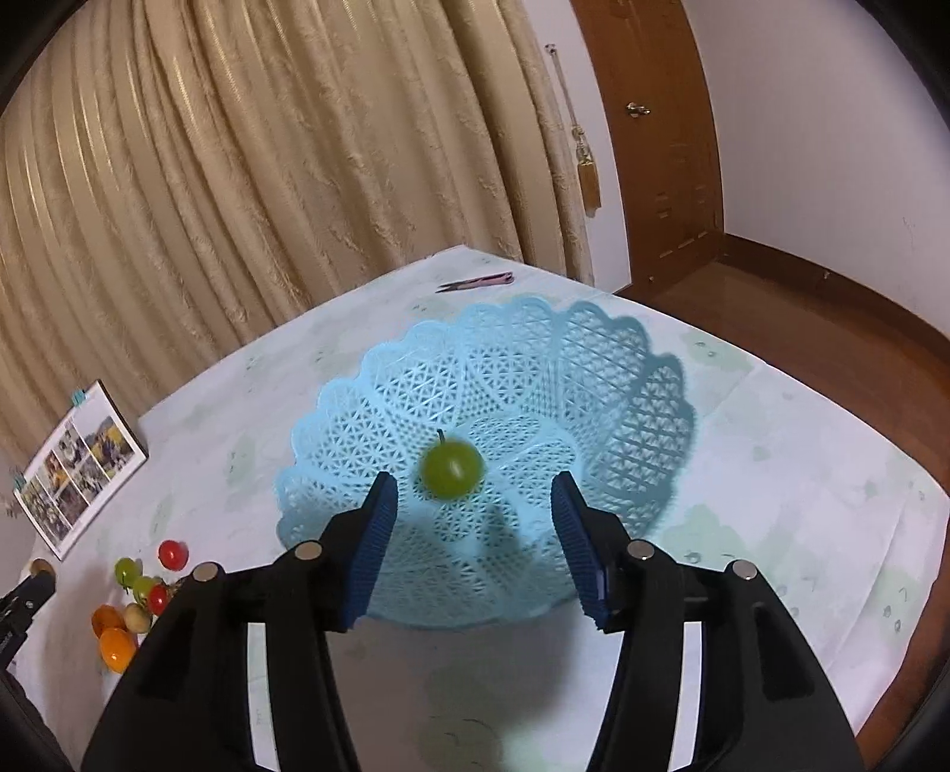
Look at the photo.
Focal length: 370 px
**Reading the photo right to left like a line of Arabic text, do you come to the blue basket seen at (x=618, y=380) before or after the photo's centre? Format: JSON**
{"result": "before"}

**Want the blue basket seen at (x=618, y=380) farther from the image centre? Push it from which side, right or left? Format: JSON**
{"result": "left"}

